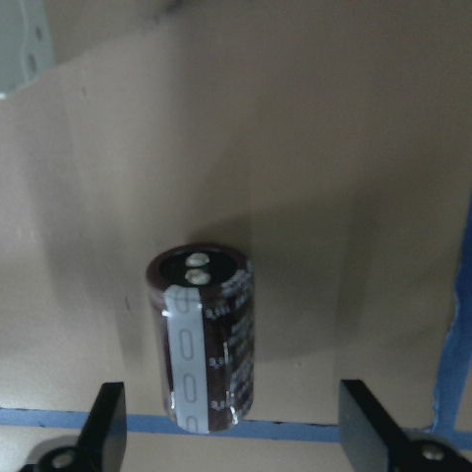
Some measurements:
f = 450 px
From the wrist camera, does the capacitor at [199, 282] show up left or right of the gripper? Left, no doubt.
